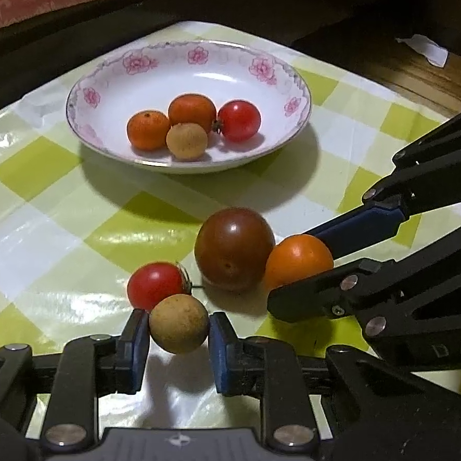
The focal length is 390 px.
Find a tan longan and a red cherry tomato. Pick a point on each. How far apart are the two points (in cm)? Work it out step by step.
Tan longan: at (179, 322), depth ≈ 14.6 cm
Red cherry tomato: at (156, 285), depth ≈ 17.6 cm
Gap across the image ≈ 1.4 cm
Depth gap = 17.6 - 14.6 = 3.0 cm
Distance = √(gap across the image² + depth gap²) = √(1.4² + 3.0²) = 3.3 cm
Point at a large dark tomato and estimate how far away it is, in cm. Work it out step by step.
Pixel: (234, 248)
Edges: (217, 289), (249, 208)
Size in pixels = √((249 - 217)² + (289 - 208)²) = 87 px
Physical size ≈ 4.3 cm
Distance = focal length × physical size / size in pixels = 390 × 4.3 / 87 = 19.3 cm
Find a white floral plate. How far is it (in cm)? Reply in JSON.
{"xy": [272, 77], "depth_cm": 29.7}
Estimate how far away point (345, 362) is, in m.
0.091
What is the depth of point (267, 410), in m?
0.072
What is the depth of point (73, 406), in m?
0.070
